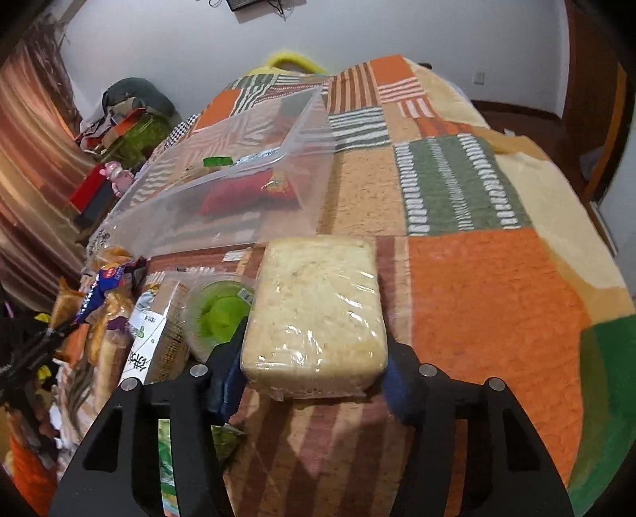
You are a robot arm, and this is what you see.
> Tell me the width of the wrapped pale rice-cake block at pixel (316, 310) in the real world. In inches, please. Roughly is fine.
Approx. 2 in
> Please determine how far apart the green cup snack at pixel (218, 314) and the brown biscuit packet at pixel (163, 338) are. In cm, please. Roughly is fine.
Approx. 4 cm
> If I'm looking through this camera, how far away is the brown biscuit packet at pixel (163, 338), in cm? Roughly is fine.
Approx. 12 cm
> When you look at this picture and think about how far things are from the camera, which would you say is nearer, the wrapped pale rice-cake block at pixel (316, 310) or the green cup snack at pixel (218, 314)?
The wrapped pale rice-cake block
